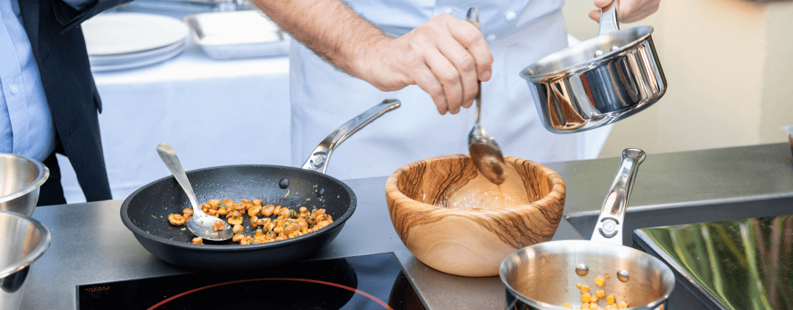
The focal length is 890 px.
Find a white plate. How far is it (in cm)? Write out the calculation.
Position in the image: (131, 33)
Opposite edges: (84, 35), (187, 29)
Apparent size = √((187 - 84)² + (35 - 29)²) = 103 px
True size ≈ 22.5 cm
Depth = focal length · true size / apparent size = 890 · 22.5 / 103 = 194.4 cm
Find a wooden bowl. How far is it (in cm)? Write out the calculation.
Position in the image: (473, 211)
Opposite edges: (390, 214), (563, 208)
Apparent size = √((563 - 390)² + (214 - 208)²) = 173 px
True size ≈ 17.5 cm
Depth = focal length · true size / apparent size = 890 · 17.5 / 173 = 90.0 cm
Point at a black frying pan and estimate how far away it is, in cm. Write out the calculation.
Position in the image: (248, 187)
Opposite edges: (135, 237), (397, 106)
Apparent size = √((397 - 135)² + (237 - 106)²) = 293 px
True size ≈ 34.0 cm
Depth = focal length · true size / apparent size = 890 · 34.0 / 293 = 103.3 cm
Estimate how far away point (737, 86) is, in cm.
233.7
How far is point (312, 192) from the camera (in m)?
1.072
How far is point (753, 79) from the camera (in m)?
2.282
